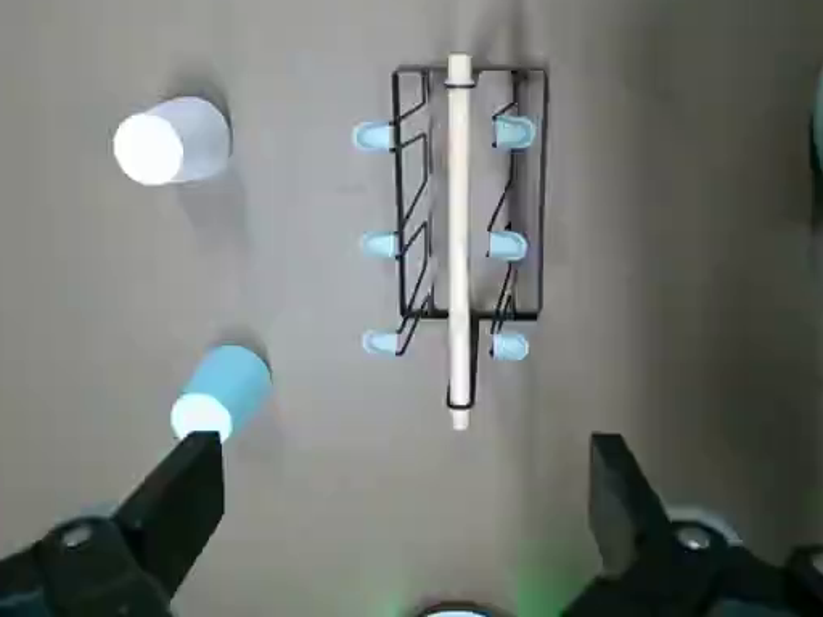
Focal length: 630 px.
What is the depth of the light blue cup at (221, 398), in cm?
58.5
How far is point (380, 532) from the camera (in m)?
0.671
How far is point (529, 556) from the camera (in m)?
0.667
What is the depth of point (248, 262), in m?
0.600
